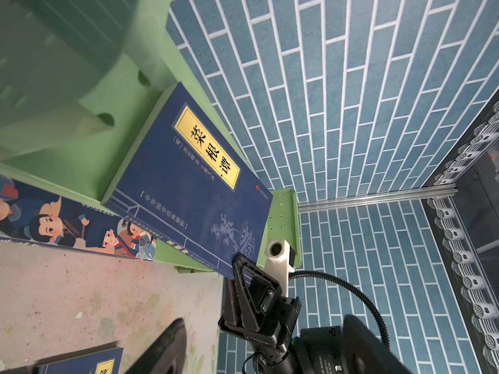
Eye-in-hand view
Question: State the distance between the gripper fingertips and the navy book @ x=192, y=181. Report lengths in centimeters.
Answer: About 13.8 cm straight-line.

